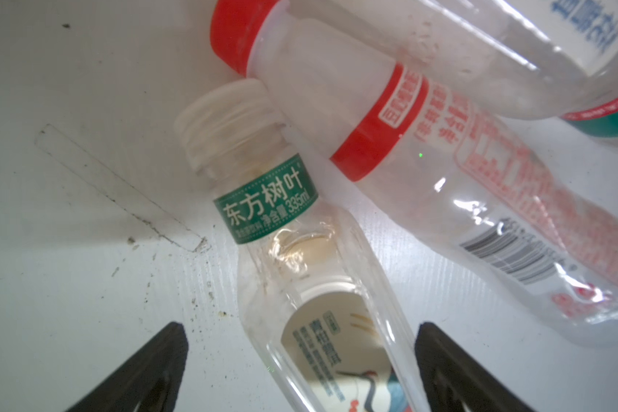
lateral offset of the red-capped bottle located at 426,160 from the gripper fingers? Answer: right: 1.8 in
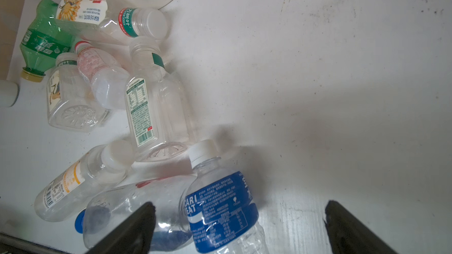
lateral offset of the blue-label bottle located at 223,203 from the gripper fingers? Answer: left: 0.6 in
